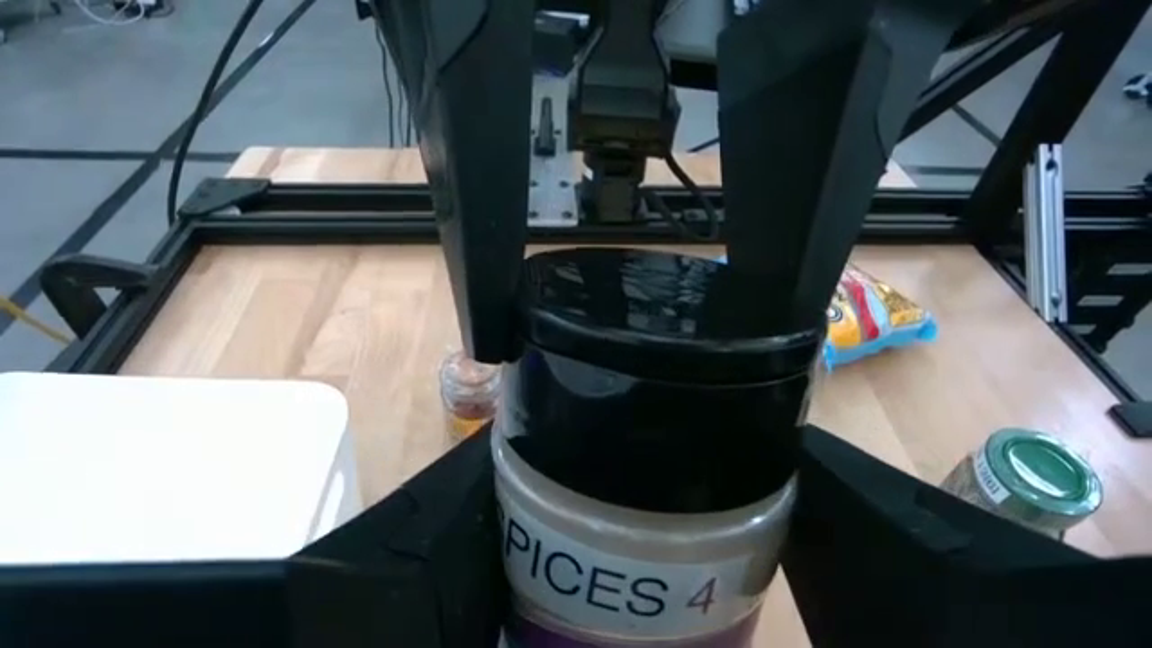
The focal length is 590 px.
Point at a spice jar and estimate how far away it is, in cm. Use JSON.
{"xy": [1021, 477], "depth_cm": 24.7}
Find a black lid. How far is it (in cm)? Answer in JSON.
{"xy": [650, 314], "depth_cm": 7.2}
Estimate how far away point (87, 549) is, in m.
0.244
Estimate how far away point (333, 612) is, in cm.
4.1
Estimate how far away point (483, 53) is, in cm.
6.8
